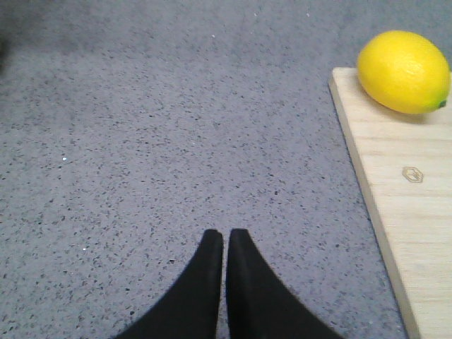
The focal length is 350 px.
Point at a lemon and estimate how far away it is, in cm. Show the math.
Location: (404, 70)
Edges: (403, 31), (403, 112)
Span in pixels = 112 - 31 = 81 px
Real span ~ 7.2 cm
Distance = focal length * real span / span in pixels = 350 * 7.2 / 81 = 31.1 cm
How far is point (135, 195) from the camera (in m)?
0.29
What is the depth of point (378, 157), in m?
0.30
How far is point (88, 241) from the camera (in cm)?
26.0
